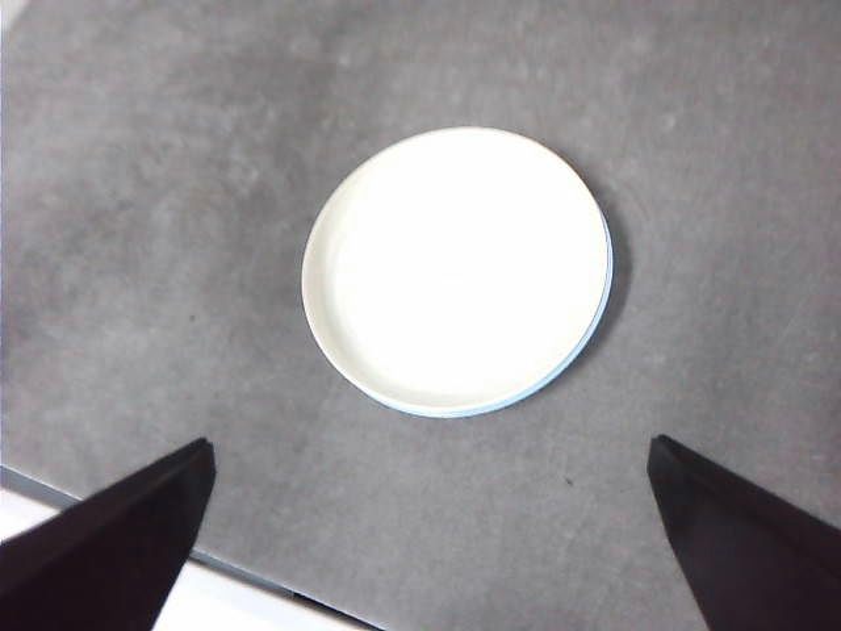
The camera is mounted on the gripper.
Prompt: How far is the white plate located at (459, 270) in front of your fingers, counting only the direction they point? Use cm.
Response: 29.5

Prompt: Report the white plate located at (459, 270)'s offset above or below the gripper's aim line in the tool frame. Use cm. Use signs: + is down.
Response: 5.0

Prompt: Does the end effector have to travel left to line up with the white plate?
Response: no

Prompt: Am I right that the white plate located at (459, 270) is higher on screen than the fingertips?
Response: yes

